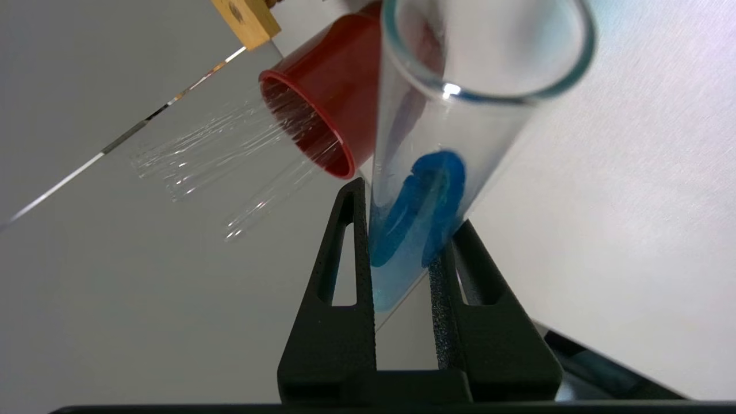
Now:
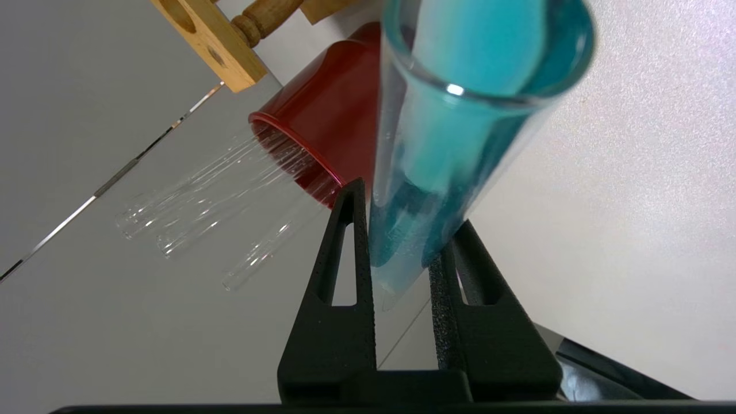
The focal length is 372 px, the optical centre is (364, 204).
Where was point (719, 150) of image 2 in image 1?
[672, 127]
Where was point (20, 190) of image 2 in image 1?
[33, 139]
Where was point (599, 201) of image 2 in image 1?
[573, 179]
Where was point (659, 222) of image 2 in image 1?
[624, 198]
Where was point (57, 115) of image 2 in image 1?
[73, 71]
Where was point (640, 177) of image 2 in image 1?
[609, 154]
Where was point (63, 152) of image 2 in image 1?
[76, 107]
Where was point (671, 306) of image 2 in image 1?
[633, 284]
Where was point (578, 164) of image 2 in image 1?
[556, 142]
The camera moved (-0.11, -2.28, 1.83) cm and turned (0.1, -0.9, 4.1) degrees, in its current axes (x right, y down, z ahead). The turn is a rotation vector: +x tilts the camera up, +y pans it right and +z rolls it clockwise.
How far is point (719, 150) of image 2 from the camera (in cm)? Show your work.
In image 1: (672, 127)
Lens distortion: small
Corrected for the turn = (672, 127) rotated by (-0.1, 0.9, -4.1) degrees = (675, 104)
Parallax in y = 104 - 150 = -46 px
Pixels from centre = 104 - 204 = -100 px
Depth = (focal length × move down - pixels from centre × move ahead) / parallax = (372 × (-2.28) - (-100) × 1.83) / (-46) = (-848.16 - (-183)) / (-46) = -665.16 / (-46) = 14.5 cm
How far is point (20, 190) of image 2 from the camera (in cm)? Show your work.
In image 1: (33, 139)
Lens distortion: small
Corrected for the turn = (33, 139) rotated by (-0.1, 0.9, -4.1) degrees = (40, 164)
Parallax in y = 164 - 190 = -26 px
Pixels from centre = 164 - 204 = -40 px
Depth = (focal length × move down - pixels from centre × move ahead) / parallax = (372 × (-2.28) - (-40) × 1.83) / (-26) = (-848.16 - (-73.2)) / (-26) = -774.96 / (-26) = 29.8 cm
